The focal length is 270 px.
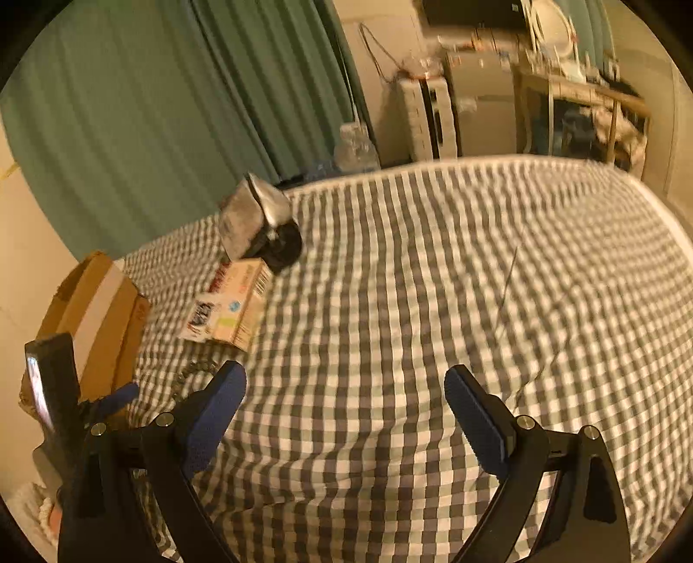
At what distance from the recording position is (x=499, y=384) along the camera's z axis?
16.2 centimetres

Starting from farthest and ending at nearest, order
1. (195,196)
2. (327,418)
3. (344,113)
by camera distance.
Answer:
1. (344,113)
2. (195,196)
3. (327,418)

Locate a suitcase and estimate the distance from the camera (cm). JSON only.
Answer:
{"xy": [427, 116], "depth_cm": 116.7}

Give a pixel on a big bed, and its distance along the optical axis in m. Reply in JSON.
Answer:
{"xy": [433, 303], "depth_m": 0.224}

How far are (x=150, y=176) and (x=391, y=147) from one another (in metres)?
1.502

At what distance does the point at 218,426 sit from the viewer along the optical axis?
7.7 cm

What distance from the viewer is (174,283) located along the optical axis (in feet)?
1.209

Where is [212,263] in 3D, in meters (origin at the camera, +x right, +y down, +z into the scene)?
(-0.204, -0.041, 0.367)

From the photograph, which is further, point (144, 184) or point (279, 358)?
point (144, 184)

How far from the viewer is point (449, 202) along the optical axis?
0.905 feet

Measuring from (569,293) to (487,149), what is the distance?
4.865ft

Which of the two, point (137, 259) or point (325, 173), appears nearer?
point (137, 259)

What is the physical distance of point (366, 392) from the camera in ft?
0.630

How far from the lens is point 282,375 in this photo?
8.81 inches

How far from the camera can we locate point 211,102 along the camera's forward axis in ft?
4.099

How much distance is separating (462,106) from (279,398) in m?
1.527

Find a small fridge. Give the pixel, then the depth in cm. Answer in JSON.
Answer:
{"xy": [481, 103], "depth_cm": 103.9}

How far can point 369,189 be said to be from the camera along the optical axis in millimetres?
335

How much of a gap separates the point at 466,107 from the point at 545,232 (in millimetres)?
1301

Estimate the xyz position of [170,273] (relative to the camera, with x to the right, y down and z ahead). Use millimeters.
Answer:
(-306, -30, 393)
